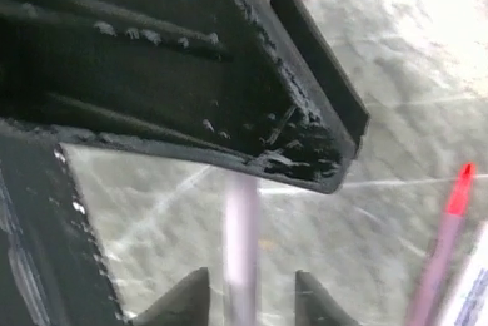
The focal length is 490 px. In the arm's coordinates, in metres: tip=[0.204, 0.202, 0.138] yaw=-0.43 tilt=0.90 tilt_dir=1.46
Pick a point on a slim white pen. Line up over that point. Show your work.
Slim white pen: at (456, 319)
Where the gripper would land: (347, 247)
Offset right in the image ~ 0.056 m
Offset up in the image ~ -0.031 m
Image right, in the arm's axes = (cos(yaw), sin(yaw)) = (cos(-0.43), sin(-0.43)) = (0.909, -0.417)
Image up, in the arm's axes = (-sin(yaw), cos(yaw)) = (0.417, 0.909)
Move = offset right * image right + offset up * image up = 0.056 * (0.909, -0.417) + (-0.031) * (0.417, 0.909) = (0.038, -0.052) m
New position = tip + move = (0.204, 0.202) + (0.038, -0.052) = (0.242, 0.150) m
Distance to move = sqrt(0.038**2 + (-0.052)**2) = 0.064 m
Lined up to begin with (within 0.02 m)? 0.064 >= 0.02, so no
